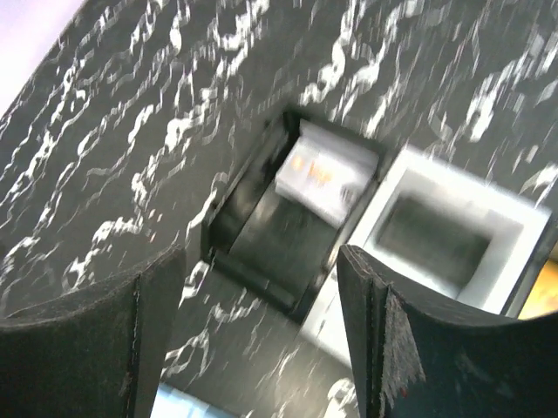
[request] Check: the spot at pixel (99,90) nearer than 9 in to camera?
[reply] No
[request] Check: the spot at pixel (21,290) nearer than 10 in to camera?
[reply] No
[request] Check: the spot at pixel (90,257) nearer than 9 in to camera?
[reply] No
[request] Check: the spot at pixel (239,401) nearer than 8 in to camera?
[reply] No
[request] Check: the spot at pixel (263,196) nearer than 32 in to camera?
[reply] Yes
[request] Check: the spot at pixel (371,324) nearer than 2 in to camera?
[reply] No
